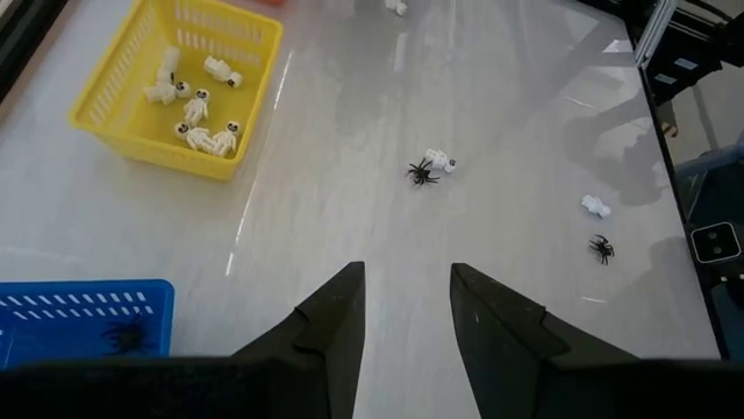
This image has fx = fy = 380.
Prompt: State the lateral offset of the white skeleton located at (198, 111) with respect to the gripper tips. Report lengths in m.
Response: 0.164 to the left

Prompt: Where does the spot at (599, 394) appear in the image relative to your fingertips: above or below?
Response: below

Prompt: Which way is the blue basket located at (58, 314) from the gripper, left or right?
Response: left

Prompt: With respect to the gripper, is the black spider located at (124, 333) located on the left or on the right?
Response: left

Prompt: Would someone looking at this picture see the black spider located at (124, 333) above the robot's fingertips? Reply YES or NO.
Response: NO

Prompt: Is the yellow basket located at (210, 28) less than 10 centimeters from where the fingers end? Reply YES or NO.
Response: NO

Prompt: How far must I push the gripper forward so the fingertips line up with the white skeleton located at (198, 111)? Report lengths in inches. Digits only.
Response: 9.3

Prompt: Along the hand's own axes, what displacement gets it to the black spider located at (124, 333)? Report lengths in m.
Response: 0.181 to the left, 0.108 down and 0.113 forward

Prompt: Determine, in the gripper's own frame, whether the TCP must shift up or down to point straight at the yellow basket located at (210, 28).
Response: up

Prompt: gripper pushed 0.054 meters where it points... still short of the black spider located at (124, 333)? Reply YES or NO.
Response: YES

